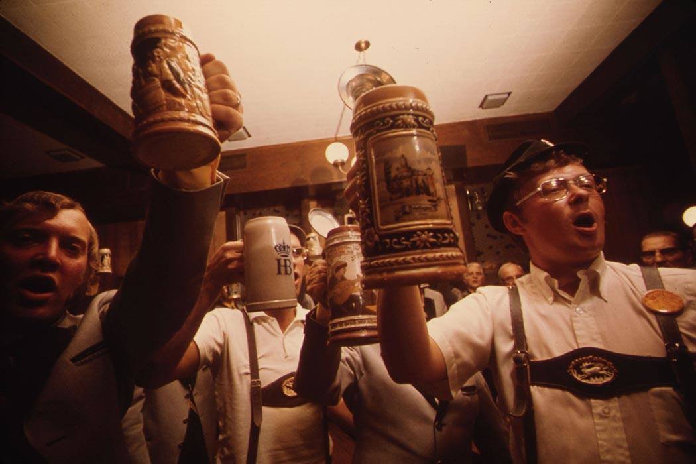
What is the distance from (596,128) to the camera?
581cm

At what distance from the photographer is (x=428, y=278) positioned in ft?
2.48

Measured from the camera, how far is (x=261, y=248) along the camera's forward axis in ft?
4.30

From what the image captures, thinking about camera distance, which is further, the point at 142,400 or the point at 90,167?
the point at 90,167

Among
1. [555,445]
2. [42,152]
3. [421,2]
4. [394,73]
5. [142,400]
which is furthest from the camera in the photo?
[42,152]

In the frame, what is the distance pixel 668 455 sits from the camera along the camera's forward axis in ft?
3.84

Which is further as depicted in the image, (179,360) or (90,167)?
(90,167)

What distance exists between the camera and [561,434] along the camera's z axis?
1.27m

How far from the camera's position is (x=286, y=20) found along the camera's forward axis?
11.7ft

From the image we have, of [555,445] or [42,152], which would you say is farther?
[42,152]

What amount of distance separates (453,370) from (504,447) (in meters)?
1.11

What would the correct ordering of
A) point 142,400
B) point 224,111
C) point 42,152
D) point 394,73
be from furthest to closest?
point 42,152, point 394,73, point 142,400, point 224,111

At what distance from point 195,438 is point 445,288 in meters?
3.67

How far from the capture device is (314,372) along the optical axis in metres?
1.54

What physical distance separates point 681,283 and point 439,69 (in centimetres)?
375

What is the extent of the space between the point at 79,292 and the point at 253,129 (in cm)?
443

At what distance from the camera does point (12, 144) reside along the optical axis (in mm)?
5246

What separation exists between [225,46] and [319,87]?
3.86 feet

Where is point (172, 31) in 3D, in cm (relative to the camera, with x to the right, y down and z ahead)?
(-34, -39, 77)

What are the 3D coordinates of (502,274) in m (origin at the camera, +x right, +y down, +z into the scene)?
(2.04, 0.57, 5.22)

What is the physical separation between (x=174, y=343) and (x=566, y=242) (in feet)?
4.84

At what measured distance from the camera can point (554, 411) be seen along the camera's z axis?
1.28 metres

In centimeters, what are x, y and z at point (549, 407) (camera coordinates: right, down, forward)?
(66, 57, 129)
